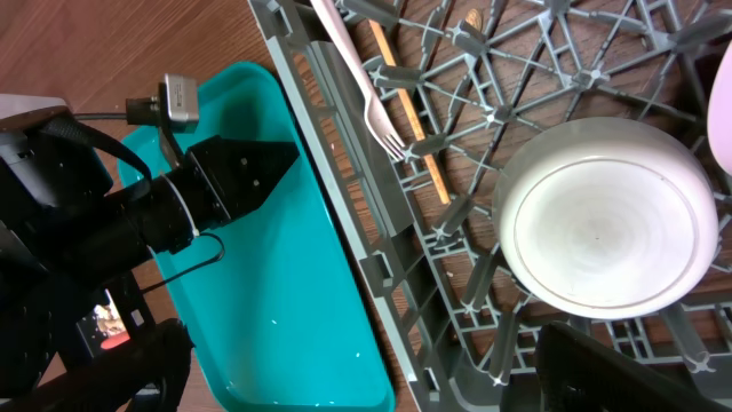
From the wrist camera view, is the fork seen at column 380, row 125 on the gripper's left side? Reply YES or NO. NO
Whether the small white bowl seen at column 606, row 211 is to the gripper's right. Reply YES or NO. YES
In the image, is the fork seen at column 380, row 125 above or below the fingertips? above
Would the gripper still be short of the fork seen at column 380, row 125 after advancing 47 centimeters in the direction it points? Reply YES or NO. NO
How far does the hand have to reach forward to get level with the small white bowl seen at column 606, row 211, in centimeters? 9.7 centimeters
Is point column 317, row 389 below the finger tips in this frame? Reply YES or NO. YES
